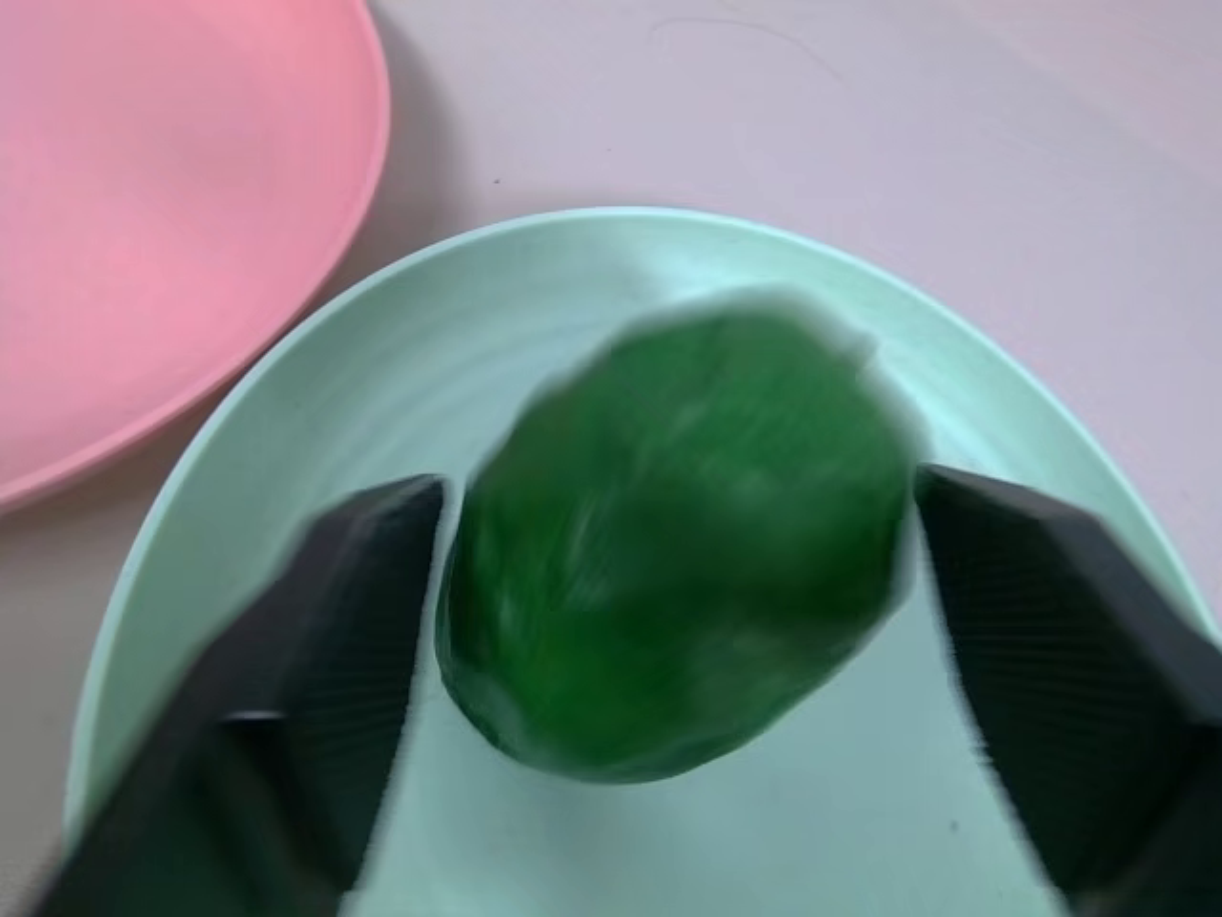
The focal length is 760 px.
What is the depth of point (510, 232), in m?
0.152
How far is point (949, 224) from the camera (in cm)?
22.1
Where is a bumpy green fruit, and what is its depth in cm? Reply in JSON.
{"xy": [678, 537], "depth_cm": 8.0}
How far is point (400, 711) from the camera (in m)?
0.079
